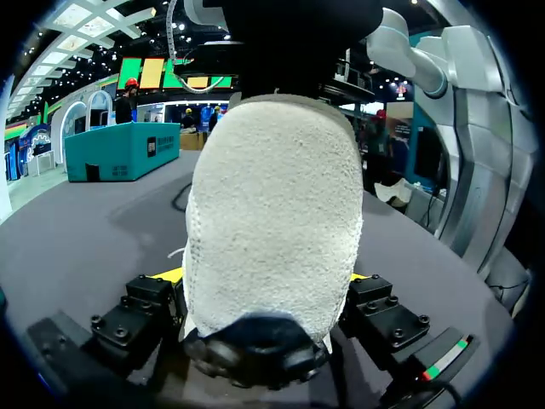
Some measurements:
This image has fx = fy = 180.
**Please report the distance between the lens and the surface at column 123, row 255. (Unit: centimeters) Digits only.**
13.4

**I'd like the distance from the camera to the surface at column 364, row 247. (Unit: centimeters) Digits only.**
19.8

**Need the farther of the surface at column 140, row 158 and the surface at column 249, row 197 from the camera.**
surface at column 140, row 158

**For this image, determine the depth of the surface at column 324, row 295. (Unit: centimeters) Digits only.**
5.2

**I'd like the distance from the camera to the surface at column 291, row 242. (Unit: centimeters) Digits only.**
5.2

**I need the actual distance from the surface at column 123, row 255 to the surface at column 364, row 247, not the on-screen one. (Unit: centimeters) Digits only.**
27.5

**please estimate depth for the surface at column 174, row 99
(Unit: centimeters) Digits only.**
411.5

